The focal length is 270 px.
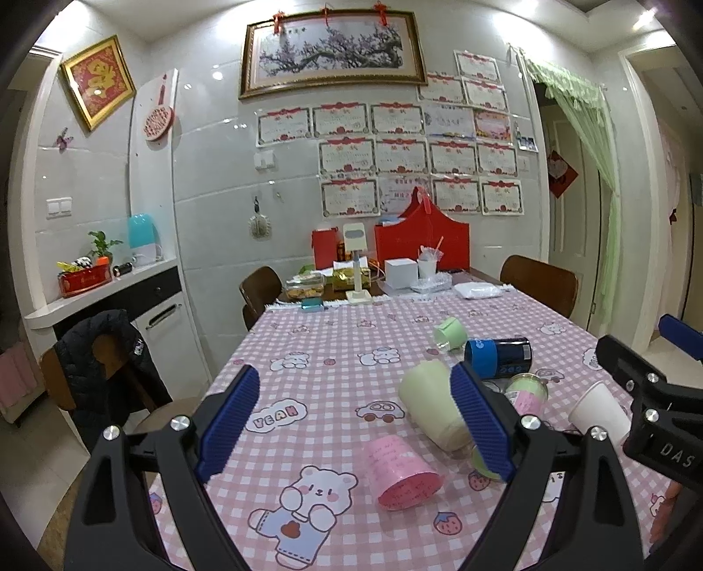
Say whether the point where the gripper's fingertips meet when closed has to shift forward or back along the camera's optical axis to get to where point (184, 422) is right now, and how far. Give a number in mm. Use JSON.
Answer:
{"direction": "back", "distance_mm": 64}

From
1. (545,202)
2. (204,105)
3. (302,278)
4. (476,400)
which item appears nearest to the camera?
(476,400)

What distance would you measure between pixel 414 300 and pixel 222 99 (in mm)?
1397

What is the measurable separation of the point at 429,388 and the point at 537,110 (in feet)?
5.840

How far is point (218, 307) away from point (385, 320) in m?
1.084

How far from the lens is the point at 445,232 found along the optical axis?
108.8 centimetres

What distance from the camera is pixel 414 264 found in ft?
3.003

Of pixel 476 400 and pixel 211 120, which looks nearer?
pixel 476 400

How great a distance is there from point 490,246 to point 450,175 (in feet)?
1.446

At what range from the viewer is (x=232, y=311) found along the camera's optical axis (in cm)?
138.2

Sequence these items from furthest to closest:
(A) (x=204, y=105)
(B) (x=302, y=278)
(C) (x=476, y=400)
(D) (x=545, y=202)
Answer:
(D) (x=545, y=202) → (A) (x=204, y=105) → (B) (x=302, y=278) → (C) (x=476, y=400)

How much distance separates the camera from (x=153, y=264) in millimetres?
1091

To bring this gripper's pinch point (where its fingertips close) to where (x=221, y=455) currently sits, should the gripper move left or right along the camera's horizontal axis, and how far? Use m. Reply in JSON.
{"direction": "left", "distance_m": 0.044}

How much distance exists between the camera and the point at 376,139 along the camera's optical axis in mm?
1156

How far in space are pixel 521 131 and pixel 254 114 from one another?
1.468m

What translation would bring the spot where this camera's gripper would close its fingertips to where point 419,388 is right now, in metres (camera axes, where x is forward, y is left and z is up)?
(0.178, -0.081, -0.080)

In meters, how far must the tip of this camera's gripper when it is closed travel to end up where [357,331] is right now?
0.501

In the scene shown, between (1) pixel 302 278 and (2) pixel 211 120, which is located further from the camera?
(2) pixel 211 120

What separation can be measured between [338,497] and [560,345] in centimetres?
52.0

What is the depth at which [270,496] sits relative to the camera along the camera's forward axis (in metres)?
0.224

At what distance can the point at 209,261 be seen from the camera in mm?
1298

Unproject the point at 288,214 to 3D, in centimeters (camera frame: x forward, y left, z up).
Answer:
(124.9, 31.6, 38.5)

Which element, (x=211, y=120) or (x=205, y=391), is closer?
(x=211, y=120)

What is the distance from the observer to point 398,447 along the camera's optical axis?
23.3 cm

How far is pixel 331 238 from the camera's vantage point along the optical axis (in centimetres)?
116.2

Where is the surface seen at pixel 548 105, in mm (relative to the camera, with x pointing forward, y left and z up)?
(1442, -1702, 1641)

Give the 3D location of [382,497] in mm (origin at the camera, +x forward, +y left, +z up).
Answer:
(193, -26, -184)
